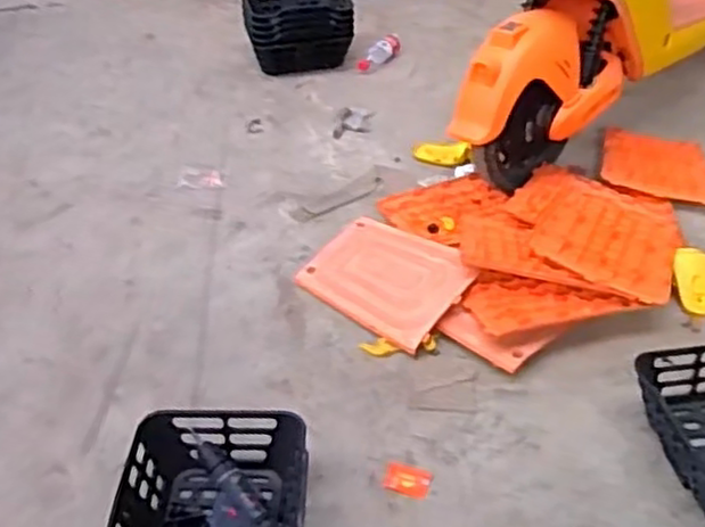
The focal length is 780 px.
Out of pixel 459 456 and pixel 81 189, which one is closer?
pixel 459 456

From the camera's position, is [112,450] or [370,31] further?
[370,31]

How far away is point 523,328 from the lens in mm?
1407

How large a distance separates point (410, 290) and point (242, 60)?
4.048 feet

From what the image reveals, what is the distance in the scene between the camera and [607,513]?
1188 mm

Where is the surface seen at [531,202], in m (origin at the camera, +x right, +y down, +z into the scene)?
(0.396, -0.137, 1.743)

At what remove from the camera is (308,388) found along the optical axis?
137.8 cm

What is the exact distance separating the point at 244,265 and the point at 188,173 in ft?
1.316

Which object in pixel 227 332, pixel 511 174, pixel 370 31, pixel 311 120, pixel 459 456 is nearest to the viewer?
pixel 459 456

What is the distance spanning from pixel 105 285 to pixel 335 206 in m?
0.554

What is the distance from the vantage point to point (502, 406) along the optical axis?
1.367 meters

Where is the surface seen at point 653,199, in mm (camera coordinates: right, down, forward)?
(698, -149, 1838)

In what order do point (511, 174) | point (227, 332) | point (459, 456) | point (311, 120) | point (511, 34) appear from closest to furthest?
point (459, 456), point (227, 332), point (511, 34), point (511, 174), point (311, 120)

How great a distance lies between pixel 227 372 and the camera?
1395 millimetres

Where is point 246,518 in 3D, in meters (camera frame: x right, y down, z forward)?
(-0.153, 0.368, 1.124)

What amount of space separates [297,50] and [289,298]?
3.513 feet

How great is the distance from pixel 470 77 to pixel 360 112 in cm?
53.1

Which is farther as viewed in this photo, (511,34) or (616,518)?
(511,34)

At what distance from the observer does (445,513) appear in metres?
1.216

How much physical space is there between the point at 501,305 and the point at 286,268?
46.8 centimetres

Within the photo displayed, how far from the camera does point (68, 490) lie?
4.139ft

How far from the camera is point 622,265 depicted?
1541 mm

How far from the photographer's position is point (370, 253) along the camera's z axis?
1633 millimetres
